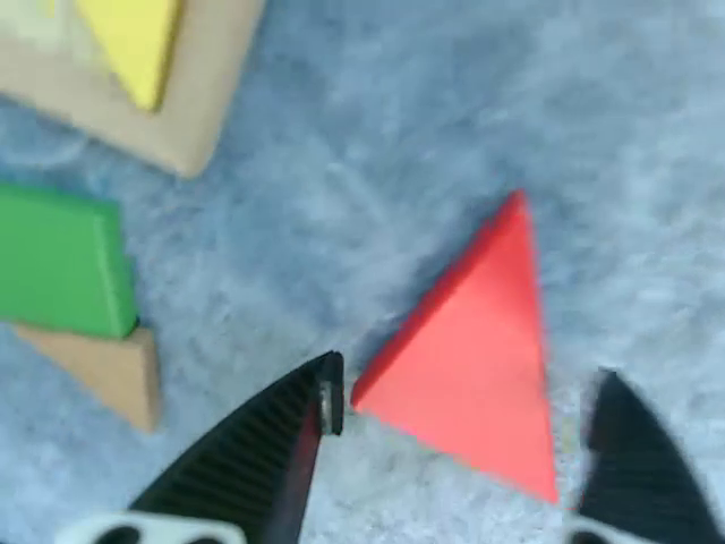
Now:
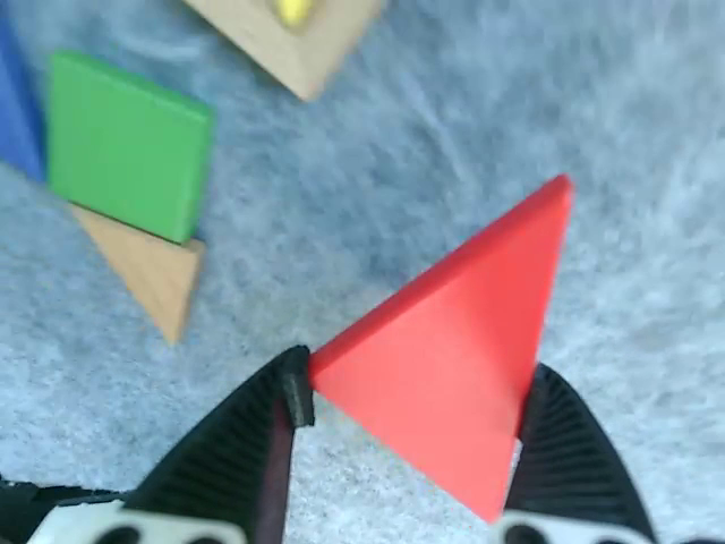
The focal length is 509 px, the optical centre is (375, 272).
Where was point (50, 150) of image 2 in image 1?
out of view
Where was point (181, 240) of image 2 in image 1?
[122, 334]
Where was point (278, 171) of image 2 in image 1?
[197, 247]
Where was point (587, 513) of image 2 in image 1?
on the gripper
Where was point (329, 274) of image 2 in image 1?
[283, 336]
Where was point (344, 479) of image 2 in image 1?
[367, 525]
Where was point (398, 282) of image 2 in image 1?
[359, 330]
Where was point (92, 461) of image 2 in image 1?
hidden
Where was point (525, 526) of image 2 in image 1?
on the gripper
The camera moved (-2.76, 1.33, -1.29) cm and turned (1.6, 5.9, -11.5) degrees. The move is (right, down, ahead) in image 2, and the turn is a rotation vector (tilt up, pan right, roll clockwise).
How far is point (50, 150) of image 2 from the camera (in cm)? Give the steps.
Same point in image 1: out of view, so can't triangulate
Depth ≈ 12.1 cm
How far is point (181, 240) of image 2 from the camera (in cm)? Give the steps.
Same point in image 1: (122, 334)
Lens distortion: small
With the camera's turn undone = (122, 334) rotated by (-1.6, -5.9, 11.5) degrees = (43, 292)
Parallax in x = 43 - 181 = -138 px
Pixels from centre = 43 - 375 = -332 px
Depth = (focal length × move right - pixels from centre × move ahead) / parallax = (509 × (-2.76) - (-332) × (-1.29)) / (-138) = (-1404.84 - 428.28) / (-138) = -1833.12 / (-138) = 13.3 cm
